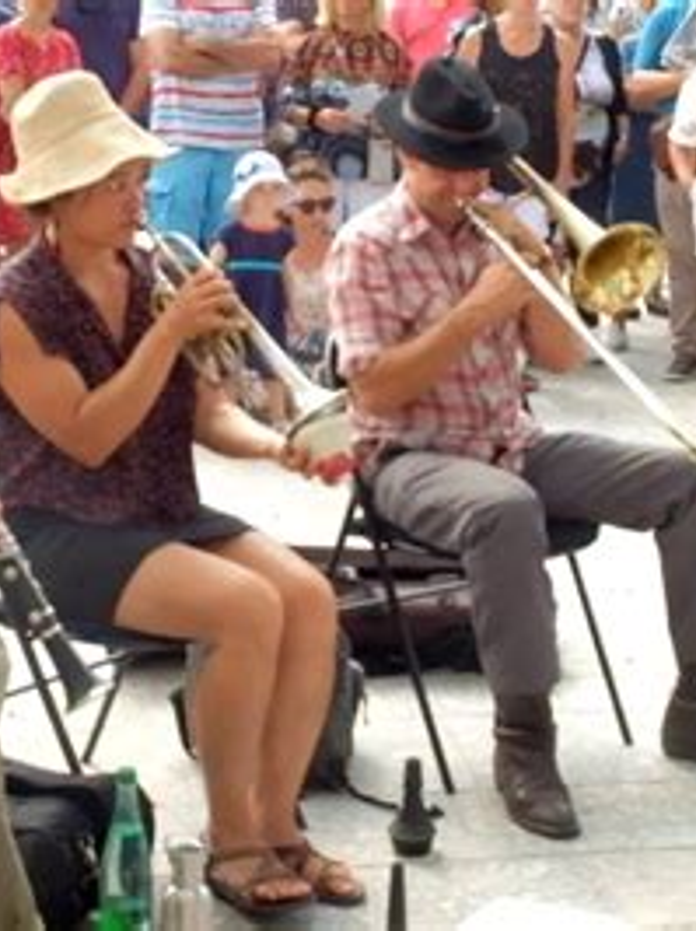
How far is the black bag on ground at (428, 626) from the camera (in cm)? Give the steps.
Opposite edges: (344, 628), (473, 628)
Actual size ≈ 28.0 cm
Apparent size = 473 - 344 = 129 px
Focal length ≈ 2340 px
Depth = focal length * actual size / apparent size = 2340 * 28.0 / 129 = 507.9 cm
